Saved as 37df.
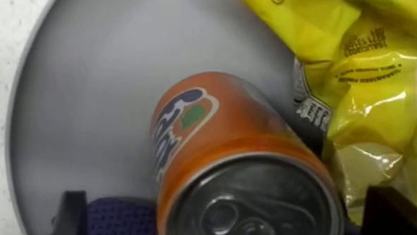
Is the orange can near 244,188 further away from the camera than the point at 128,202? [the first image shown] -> no
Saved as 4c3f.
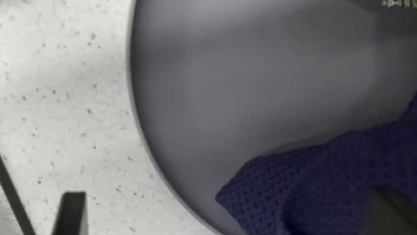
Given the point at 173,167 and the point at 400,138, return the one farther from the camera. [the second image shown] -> point at 173,167
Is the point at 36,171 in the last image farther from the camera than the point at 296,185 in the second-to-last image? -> yes
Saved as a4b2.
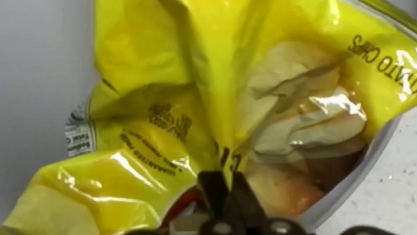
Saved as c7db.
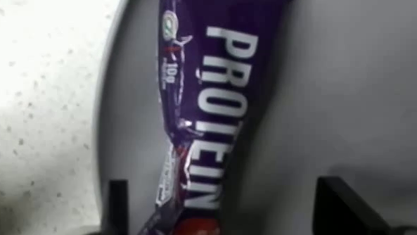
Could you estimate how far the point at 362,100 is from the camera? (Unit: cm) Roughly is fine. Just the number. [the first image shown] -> 23
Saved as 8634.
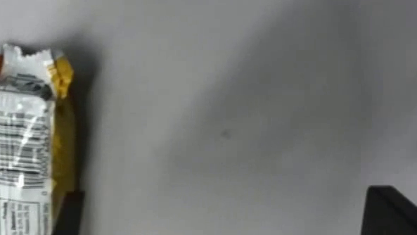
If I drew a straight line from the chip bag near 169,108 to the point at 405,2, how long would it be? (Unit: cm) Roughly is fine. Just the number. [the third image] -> 14
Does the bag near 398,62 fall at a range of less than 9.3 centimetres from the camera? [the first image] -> no
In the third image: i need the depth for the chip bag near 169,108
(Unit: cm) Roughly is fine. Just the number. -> 16
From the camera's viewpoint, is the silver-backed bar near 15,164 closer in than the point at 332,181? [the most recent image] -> yes
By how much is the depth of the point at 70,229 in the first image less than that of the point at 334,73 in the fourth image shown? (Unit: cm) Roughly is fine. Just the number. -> 6
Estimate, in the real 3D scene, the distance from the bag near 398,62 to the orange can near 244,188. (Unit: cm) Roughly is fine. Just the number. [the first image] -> 11
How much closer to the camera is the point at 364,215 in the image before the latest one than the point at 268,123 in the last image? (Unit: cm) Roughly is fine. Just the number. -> 7
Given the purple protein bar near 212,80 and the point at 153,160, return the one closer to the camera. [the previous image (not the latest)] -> purple protein bar near 212,80
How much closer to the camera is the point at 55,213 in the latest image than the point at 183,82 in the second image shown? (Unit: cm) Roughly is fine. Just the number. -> 7
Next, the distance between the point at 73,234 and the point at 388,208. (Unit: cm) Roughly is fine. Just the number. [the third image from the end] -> 19
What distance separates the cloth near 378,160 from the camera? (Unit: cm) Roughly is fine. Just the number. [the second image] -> 25
